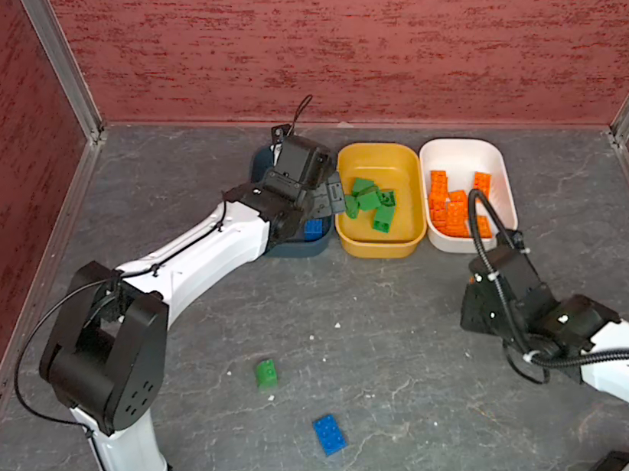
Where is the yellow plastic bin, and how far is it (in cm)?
(395, 167), 113.9 cm
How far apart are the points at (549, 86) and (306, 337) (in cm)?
73.2
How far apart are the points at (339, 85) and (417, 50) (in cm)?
18.4
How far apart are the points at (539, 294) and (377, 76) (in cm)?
64.2
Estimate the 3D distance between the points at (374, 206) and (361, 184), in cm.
7.1
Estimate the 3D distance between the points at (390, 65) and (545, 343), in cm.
68.8
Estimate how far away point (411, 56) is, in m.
1.118
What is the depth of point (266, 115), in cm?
126.6
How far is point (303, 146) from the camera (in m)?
0.702
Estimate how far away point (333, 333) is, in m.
0.937
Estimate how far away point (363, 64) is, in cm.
113.5
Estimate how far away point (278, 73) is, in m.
1.161
